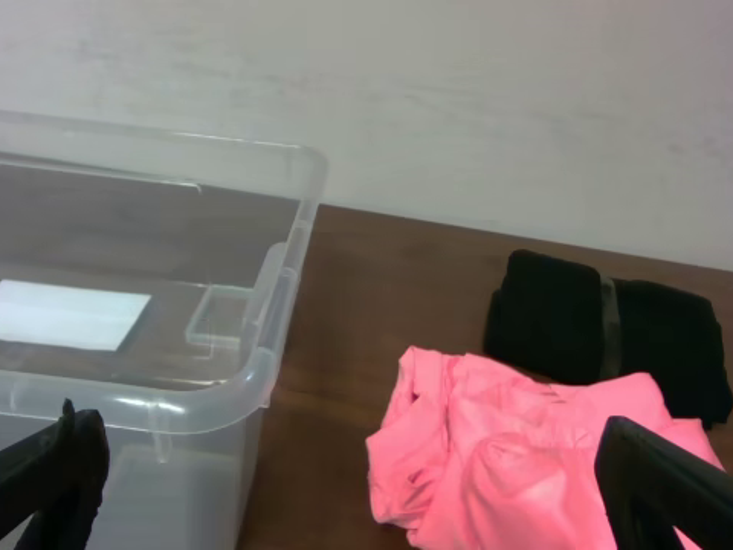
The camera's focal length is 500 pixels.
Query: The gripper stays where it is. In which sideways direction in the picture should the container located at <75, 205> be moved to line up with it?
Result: Right
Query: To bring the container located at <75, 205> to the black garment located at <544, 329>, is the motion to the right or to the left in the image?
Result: Right
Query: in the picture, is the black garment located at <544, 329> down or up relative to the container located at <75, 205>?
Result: Down
